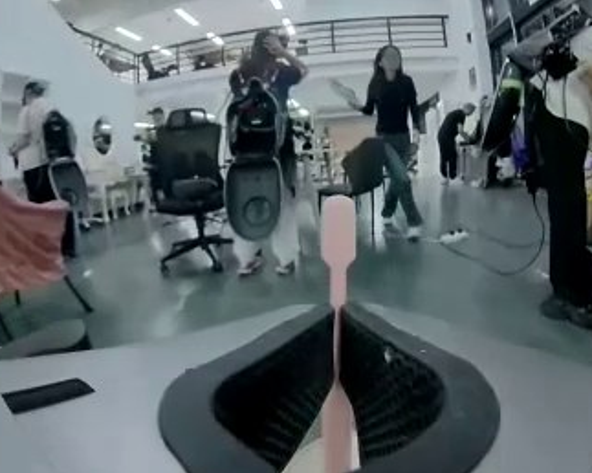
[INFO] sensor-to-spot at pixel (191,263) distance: 2.0 metres
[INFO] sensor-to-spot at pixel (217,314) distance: 1.4 metres
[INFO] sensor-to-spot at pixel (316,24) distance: 4.8 metres
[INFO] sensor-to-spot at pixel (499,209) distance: 2.4 metres
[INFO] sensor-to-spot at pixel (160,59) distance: 5.8 metres
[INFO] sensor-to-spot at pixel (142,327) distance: 1.3 metres
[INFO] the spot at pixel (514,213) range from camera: 2.2 metres
